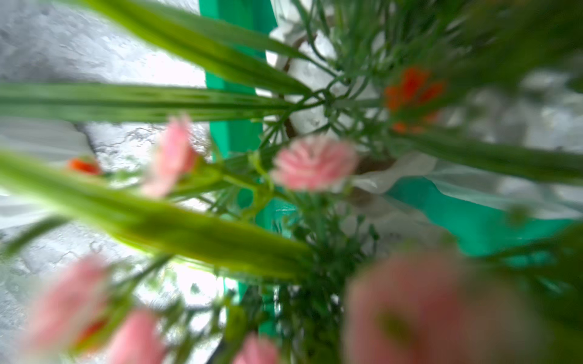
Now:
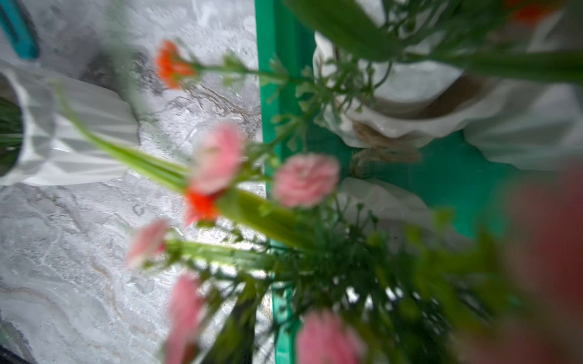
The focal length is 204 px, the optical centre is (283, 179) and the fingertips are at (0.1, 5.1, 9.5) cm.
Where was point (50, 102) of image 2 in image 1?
out of view
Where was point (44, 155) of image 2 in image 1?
out of view
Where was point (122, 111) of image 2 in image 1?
[76, 143]
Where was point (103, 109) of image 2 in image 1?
[53, 145]
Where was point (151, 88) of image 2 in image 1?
[109, 119]
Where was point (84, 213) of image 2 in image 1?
[35, 252]
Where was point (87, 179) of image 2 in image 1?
[33, 220]
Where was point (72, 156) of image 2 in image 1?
[10, 200]
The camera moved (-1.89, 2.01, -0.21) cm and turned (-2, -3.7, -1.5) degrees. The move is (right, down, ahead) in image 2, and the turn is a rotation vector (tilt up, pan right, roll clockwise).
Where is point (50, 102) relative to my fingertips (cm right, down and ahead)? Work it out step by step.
Same point in image 1: out of view, so can't triangulate
Depth by eye ~ 14.7 cm
Right of the camera ~ -16.8 cm
Down from the camera ~ -5.1 cm
From the fingertips = (right, down, depth) - fingertips = (-16.8, -5.1, 14.7) - (0.1, 5.1, 9.5) = (-16.9, -10.2, 5.2) cm
If I closed now, would that point be between the fingertips? no
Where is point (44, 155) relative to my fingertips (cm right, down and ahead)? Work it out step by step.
Same point in image 1: out of view, so can't triangulate
Depth by eye ~ 14.7 cm
Right of the camera ~ -17.3 cm
Down from the camera ~ -1.6 cm
From the fingertips = (right, down, depth) - fingertips = (-17.3, -1.6, 14.7) - (0.1, 5.1, 9.5) = (-17.4, -6.7, 5.2) cm
If I closed now, would that point be between the fingertips? no
